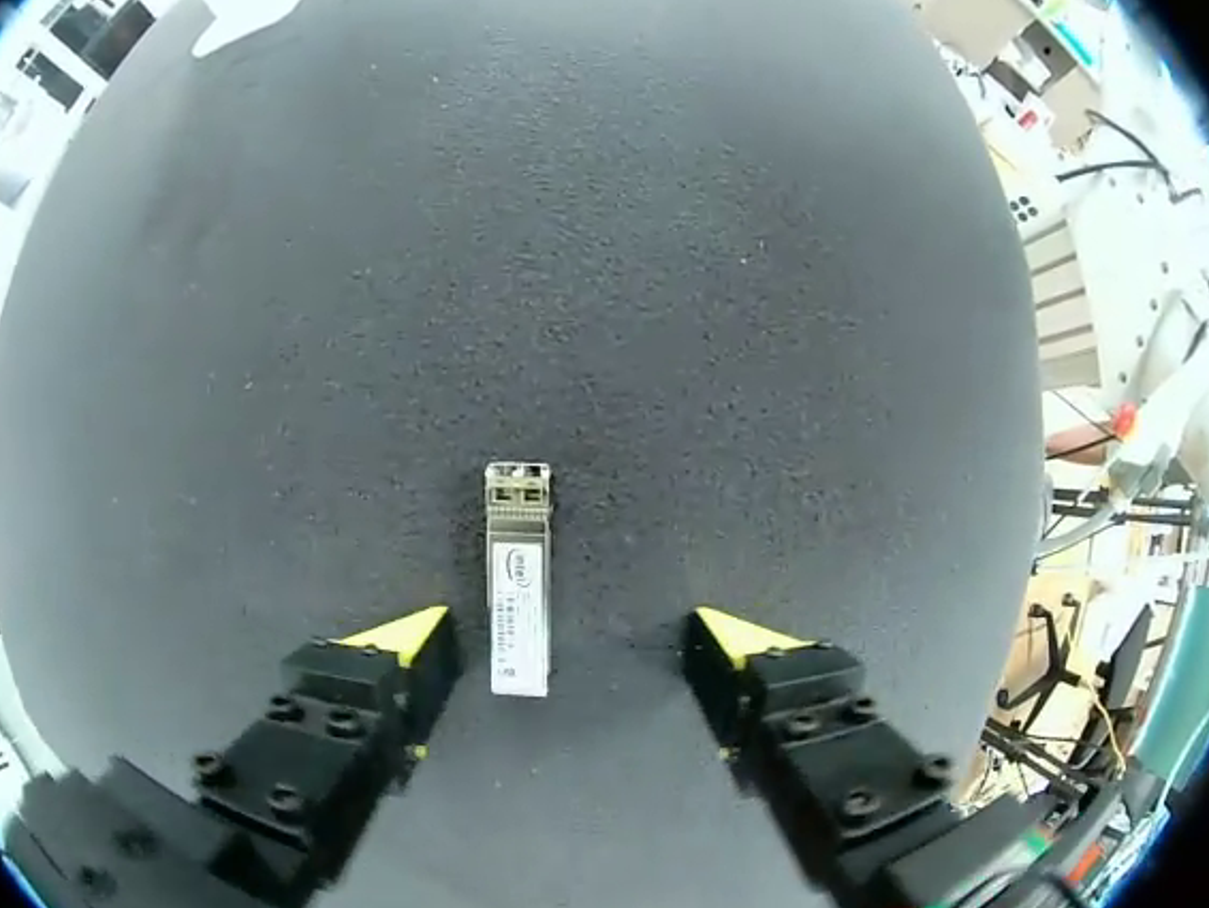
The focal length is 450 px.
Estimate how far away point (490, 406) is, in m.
0.101
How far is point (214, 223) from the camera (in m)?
0.106
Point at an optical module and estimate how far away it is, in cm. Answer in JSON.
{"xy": [517, 605], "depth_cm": 9.3}
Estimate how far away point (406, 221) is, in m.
0.104
